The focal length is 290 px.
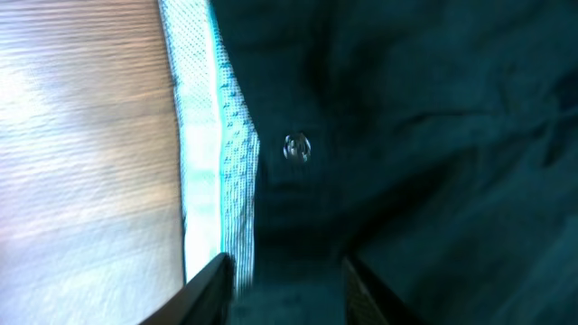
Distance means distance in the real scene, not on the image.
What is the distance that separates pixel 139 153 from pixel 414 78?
0.173 metres

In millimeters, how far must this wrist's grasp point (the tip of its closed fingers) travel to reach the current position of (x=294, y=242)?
100

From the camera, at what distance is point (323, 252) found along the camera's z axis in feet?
0.665

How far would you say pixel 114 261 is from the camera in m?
0.164

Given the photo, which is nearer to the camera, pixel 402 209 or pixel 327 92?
pixel 327 92

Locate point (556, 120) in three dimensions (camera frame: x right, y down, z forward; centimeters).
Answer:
(23.0, -3.7, 24.9)

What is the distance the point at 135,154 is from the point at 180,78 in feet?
0.152

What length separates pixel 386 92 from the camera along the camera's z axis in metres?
0.187

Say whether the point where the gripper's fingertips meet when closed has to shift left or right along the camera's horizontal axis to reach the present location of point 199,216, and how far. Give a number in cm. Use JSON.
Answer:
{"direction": "left", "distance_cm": 5.1}

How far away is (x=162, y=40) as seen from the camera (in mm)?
143

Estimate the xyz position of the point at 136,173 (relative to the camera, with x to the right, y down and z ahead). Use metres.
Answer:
(-0.082, 0.005, 0.156)

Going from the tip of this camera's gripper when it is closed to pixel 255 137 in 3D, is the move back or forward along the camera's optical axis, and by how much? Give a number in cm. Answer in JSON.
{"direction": "forward", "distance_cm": 7.2}

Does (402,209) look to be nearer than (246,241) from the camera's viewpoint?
No

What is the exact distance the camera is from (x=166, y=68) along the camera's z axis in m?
0.147

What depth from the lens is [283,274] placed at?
0.197 m

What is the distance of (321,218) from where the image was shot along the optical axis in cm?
19.6

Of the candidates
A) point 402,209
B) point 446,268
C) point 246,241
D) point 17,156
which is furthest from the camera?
point 446,268

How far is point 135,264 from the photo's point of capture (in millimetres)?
168

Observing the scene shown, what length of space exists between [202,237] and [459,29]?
21.3 centimetres

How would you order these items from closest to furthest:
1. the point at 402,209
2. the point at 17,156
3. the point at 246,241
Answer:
the point at 17,156 < the point at 246,241 < the point at 402,209

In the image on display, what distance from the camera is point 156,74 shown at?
0.146m

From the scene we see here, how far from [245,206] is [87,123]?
92 millimetres

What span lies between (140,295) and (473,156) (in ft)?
0.829

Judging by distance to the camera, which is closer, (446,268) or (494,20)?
(494,20)

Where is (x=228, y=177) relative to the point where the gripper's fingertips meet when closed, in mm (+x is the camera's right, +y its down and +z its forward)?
(-34, -26, 73)

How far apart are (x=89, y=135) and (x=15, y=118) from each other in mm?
29

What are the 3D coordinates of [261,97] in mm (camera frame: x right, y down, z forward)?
(-16, -36, 163)
